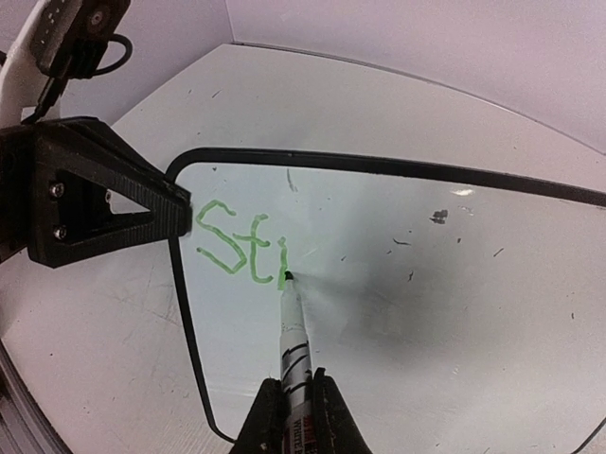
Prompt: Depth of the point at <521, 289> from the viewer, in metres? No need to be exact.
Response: About 0.12 m from the camera.

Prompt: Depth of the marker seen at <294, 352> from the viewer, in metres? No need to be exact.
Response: About 0.10 m from the camera.

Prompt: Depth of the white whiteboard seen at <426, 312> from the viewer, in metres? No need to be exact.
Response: About 0.14 m from the camera.

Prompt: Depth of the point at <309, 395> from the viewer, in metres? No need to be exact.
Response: About 0.08 m from the camera.

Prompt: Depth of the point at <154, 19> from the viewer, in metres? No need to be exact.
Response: About 0.50 m from the camera.

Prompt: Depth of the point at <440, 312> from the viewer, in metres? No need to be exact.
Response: About 0.13 m from the camera.

